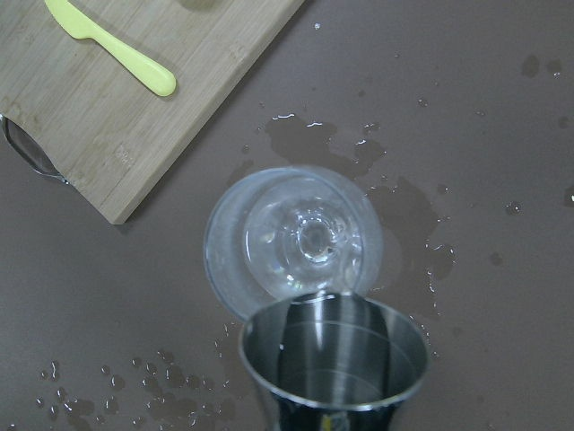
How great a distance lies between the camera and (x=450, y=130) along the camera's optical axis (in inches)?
12.99

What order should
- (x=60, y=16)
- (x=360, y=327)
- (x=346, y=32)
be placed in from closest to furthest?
(x=360, y=327), (x=346, y=32), (x=60, y=16)

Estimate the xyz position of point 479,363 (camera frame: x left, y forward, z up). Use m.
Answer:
(-0.149, 0.324, -0.113)

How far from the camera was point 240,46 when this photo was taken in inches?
13.67

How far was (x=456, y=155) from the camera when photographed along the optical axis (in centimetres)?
32.9

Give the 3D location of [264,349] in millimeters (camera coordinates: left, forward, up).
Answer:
(9, 158, -50)

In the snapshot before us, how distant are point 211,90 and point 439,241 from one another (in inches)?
8.83

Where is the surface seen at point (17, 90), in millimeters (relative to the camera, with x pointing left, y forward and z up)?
(253, 388, 119)

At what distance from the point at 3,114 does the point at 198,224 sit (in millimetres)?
217

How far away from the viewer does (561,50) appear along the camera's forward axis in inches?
12.39

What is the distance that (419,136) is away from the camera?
13.18 inches

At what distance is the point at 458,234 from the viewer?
0.328m

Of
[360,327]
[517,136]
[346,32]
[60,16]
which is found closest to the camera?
[360,327]

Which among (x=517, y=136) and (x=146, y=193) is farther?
(x=146, y=193)

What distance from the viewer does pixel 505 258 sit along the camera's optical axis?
32.1 centimetres

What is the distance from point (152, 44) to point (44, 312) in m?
0.270

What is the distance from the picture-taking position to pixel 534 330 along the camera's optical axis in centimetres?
31.7

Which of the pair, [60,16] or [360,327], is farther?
[60,16]

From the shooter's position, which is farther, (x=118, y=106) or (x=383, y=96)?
(x=118, y=106)

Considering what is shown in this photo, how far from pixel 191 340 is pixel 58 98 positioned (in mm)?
251

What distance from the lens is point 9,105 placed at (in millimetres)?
390

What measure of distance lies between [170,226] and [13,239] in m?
0.167

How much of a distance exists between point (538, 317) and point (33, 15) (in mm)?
507
